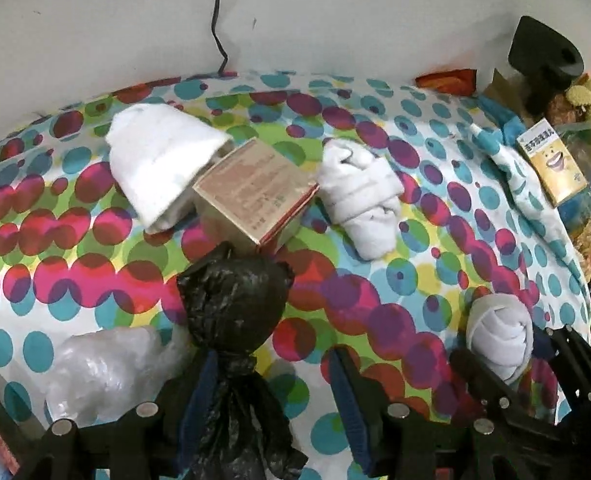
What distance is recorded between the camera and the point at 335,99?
0.230m

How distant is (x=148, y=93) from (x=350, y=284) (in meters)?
0.202

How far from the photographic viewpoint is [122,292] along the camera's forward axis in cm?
13.8

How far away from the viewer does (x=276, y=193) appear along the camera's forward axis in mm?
130

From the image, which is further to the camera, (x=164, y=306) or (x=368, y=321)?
(x=368, y=321)

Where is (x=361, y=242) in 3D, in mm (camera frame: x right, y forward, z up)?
(37, 165, -1)

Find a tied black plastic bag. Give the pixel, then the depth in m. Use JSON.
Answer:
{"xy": [234, 321], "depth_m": 0.117}

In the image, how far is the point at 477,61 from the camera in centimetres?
25.2

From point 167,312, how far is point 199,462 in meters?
0.077

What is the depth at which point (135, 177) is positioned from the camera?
130mm

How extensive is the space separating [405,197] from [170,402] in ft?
0.628

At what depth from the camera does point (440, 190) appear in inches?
8.51

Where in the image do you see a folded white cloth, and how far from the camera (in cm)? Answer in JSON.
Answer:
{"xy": [161, 156], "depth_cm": 12.8}

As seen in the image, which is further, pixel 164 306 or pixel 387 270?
pixel 387 270

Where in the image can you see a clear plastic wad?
[107, 370]

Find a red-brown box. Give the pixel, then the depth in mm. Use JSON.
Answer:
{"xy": [253, 200], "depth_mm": 127}

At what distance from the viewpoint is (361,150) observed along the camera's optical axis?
0.171 m

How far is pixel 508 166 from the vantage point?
0.217m

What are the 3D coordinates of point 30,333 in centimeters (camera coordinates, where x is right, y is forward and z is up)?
(-15.1, 11.4, -4.9)

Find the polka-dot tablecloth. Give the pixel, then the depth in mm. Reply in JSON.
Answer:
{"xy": [83, 239], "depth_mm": 143}

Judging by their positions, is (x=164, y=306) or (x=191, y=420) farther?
(x=164, y=306)
